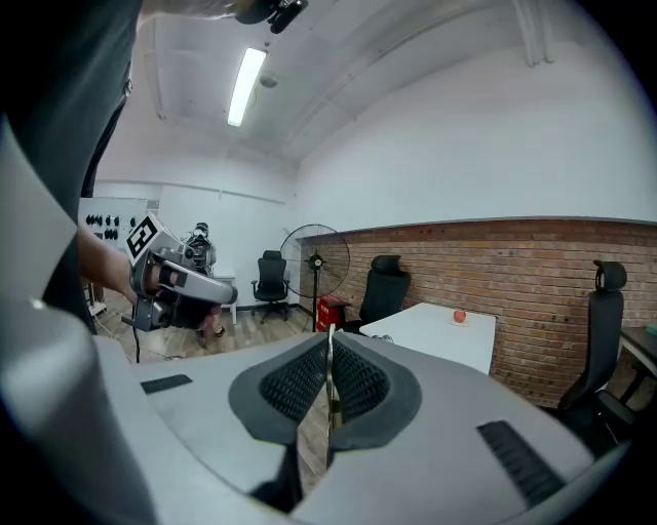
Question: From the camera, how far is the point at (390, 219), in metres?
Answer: 1.4 metres.

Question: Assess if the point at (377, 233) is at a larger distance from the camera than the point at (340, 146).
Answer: No.

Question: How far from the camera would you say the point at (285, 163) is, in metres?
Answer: 3.0 metres.

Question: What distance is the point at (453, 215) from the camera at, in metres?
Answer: 1.0 metres.

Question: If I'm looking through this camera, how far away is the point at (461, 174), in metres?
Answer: 0.9 metres.

